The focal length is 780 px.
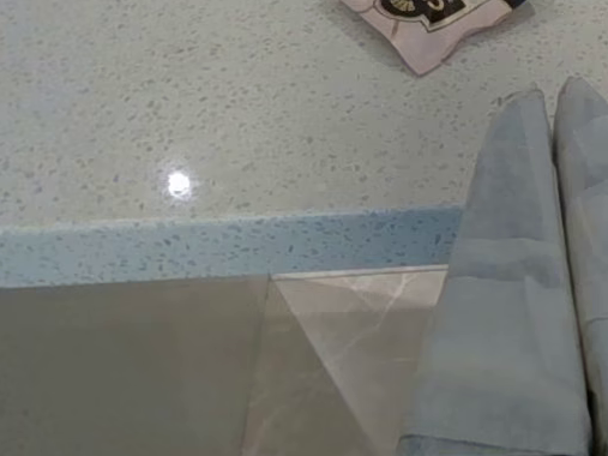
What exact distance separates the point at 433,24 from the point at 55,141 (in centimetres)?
17.5

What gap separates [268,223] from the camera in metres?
0.314

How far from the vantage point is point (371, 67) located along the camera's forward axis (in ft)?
1.187

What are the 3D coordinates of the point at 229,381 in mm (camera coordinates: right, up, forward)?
(-95, -210, 1157)

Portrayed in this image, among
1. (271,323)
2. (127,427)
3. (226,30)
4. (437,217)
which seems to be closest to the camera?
(437,217)

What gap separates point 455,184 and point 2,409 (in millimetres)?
441

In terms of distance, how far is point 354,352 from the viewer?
129.4cm

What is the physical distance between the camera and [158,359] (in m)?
0.908

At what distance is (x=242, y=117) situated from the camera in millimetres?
352

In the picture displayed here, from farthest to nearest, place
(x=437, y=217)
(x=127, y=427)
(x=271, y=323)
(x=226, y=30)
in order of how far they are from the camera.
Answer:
(x=271, y=323) → (x=127, y=427) → (x=226, y=30) → (x=437, y=217)

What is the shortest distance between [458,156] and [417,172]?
19mm

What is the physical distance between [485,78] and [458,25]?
35 millimetres

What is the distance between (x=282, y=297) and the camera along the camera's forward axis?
138.6cm

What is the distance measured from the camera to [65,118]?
1.220ft

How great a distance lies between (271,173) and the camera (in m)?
0.326

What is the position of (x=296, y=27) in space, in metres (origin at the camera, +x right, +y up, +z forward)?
(-0.003, 0.101, 0.392)

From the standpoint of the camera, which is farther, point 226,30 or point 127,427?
point 127,427

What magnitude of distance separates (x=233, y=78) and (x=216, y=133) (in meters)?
0.037

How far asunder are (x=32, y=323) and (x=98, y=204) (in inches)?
14.30

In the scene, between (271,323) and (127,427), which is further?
(271,323)

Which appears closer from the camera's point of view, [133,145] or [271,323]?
[133,145]

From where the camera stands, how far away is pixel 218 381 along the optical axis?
3.646ft

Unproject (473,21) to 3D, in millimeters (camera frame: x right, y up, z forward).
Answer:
(82, 101, 364)
